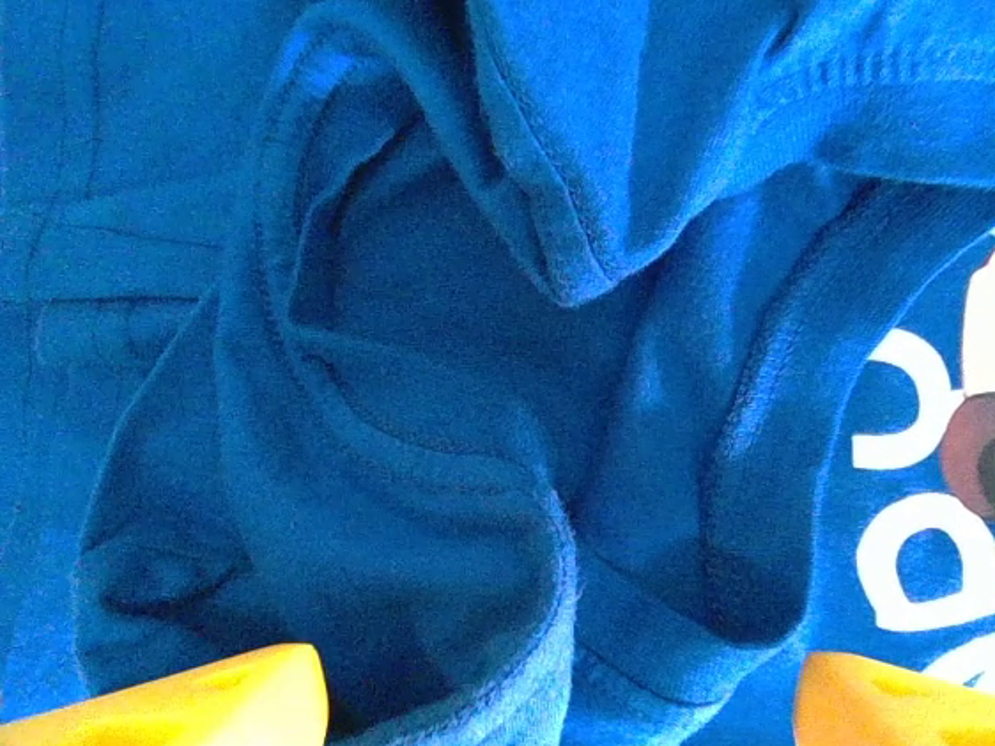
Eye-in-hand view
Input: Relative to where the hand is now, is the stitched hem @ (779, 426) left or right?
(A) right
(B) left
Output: (A)
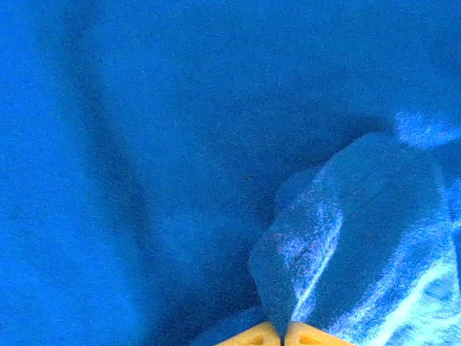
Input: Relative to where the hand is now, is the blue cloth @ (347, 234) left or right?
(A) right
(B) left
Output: (A)
